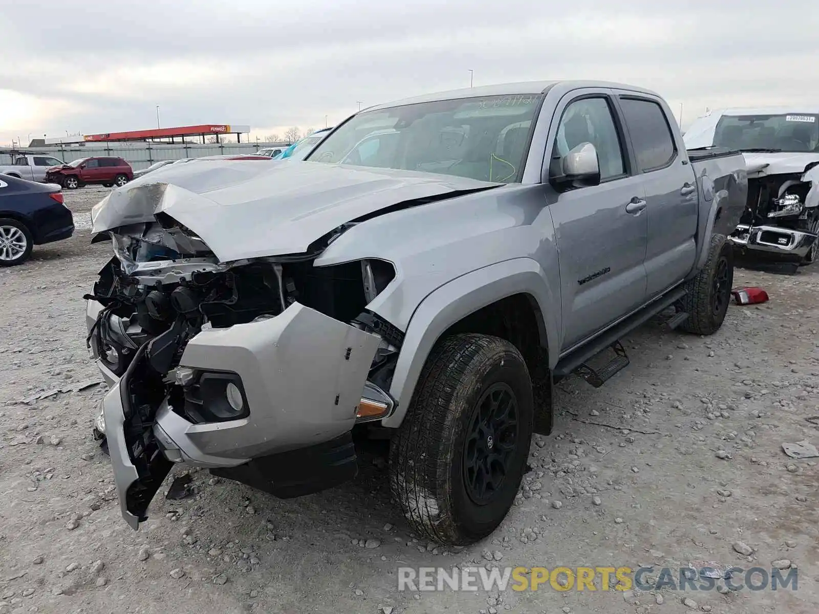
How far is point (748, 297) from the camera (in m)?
6.21
